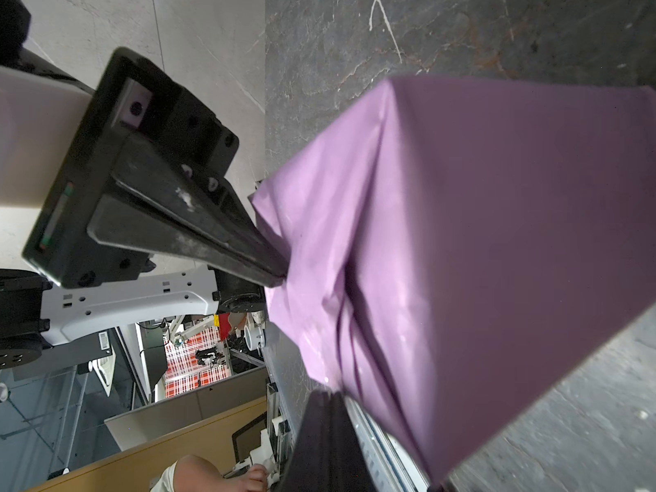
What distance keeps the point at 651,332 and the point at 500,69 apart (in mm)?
139

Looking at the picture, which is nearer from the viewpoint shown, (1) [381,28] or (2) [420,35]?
(2) [420,35]

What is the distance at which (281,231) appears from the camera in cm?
12.6

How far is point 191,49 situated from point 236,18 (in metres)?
0.105

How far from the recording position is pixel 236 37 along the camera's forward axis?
0.557 m

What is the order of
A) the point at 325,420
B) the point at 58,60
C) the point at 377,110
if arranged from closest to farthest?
the point at 377,110, the point at 325,420, the point at 58,60

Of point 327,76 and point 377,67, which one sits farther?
point 327,76

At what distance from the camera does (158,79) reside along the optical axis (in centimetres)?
13.0

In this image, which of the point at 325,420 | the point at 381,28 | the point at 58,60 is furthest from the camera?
the point at 58,60

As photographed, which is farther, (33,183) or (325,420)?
(33,183)

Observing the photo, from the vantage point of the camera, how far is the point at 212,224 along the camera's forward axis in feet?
0.390

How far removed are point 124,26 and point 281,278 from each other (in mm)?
613

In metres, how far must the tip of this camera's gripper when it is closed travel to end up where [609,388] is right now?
0.141

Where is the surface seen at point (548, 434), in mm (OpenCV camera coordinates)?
(127, 102, 159)

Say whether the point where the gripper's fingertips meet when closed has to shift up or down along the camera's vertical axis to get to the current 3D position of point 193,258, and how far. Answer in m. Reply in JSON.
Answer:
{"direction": "up", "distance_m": 0.046}

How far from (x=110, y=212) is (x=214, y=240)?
0.042m

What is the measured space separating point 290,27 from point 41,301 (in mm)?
464

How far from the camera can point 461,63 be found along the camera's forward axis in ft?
0.578

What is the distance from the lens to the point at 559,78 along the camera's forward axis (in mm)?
133

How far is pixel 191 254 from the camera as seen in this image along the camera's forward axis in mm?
120

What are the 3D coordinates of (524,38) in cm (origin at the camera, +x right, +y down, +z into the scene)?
(10.2, -10.1, 14.4)

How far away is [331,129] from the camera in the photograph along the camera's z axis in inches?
2.80

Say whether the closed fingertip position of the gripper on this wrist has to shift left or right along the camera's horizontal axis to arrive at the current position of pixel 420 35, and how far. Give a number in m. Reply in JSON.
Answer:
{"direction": "right", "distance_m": 0.068}

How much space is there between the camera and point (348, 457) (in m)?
0.065

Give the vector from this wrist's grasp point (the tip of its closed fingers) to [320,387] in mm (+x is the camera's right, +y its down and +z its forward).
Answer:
(-12, 177, 380)

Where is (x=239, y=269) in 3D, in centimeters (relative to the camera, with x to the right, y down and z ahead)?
(-3.9, 1.0, 12.3)

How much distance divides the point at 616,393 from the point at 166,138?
0.827 feet
